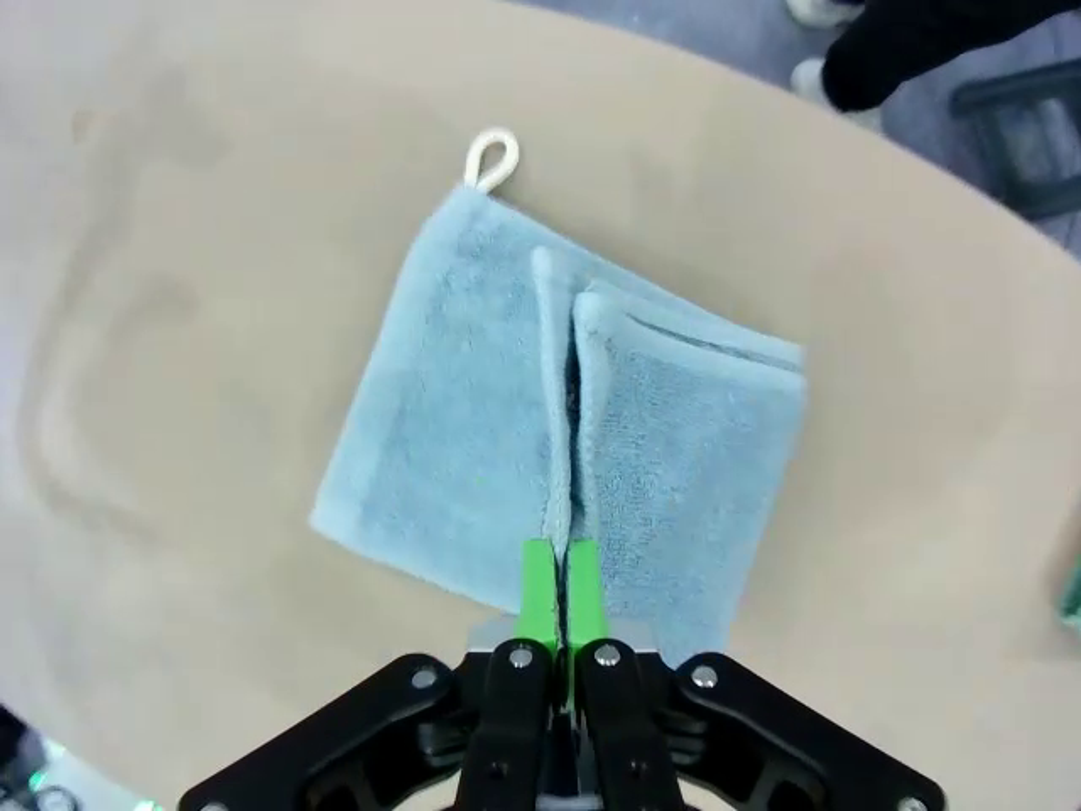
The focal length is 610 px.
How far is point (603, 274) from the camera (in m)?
0.265
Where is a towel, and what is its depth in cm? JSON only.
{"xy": [478, 379], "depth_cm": 27.8}
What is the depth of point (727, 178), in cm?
25.7
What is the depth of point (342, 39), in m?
0.251
